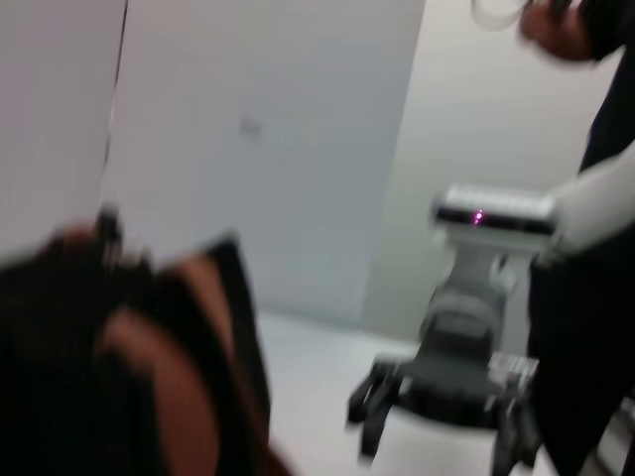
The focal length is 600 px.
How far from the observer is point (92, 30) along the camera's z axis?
756mm

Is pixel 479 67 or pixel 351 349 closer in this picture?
pixel 351 349

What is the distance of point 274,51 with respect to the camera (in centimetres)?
81.3

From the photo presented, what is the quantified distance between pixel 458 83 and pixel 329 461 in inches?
59.90

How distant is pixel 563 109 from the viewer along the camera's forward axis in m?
1.791

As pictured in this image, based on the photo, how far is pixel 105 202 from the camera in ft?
2.861

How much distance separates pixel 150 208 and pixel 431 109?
46.08 inches

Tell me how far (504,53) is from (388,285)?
774 millimetres

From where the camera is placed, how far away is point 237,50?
32.17 inches

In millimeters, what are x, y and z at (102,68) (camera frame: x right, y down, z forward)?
(-273, -226, 799)

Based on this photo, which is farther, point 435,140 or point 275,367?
point 435,140

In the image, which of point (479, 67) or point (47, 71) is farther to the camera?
point (479, 67)

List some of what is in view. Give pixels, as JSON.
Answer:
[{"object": "bag", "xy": [90, 377]}]

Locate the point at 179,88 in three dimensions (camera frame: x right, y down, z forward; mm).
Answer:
(-181, -209, 834)

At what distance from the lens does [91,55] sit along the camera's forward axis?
767 mm

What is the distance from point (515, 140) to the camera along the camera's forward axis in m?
1.814

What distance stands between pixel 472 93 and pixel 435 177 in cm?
26.7

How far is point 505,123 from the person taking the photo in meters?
1.811
